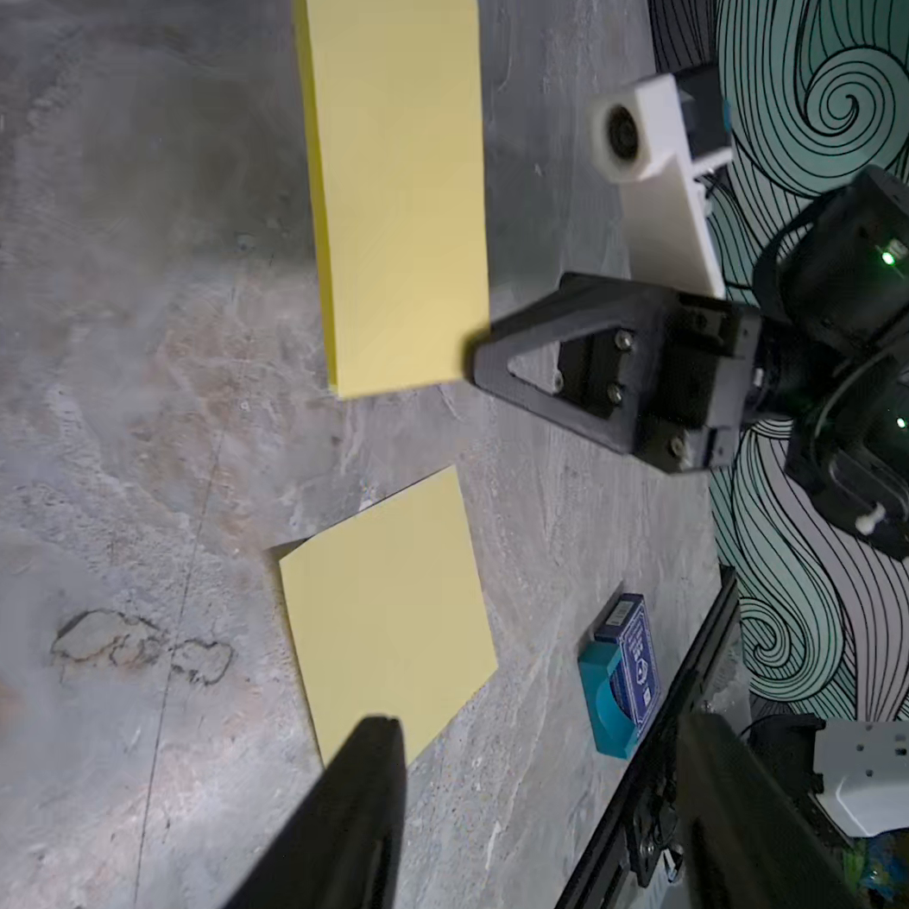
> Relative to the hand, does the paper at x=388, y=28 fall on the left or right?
left
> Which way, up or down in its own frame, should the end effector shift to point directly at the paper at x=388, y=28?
up
